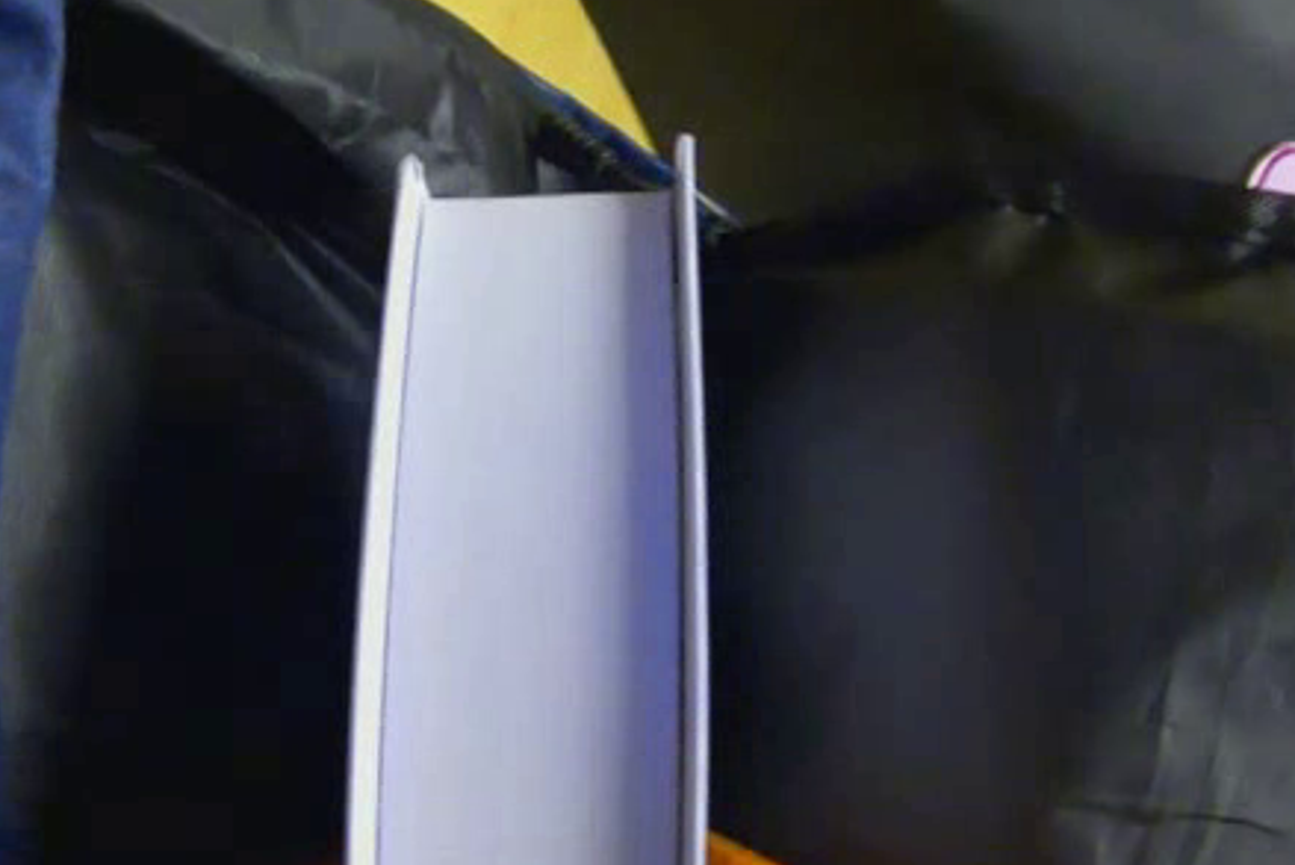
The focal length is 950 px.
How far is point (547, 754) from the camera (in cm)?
10.1
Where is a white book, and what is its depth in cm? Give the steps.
Position in the image: (529, 615)
Edges: (351, 732), (705, 741)
Span in pixels = sqrt((705 - 351)^2 + (741 - 732)^2) = 354 px
Physical span ≈ 4.0 cm
Distance = focal length * physical span / span in pixels = 950 * 4.0 / 354 = 10.7 cm
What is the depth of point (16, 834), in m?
0.112
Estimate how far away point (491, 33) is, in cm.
34.0
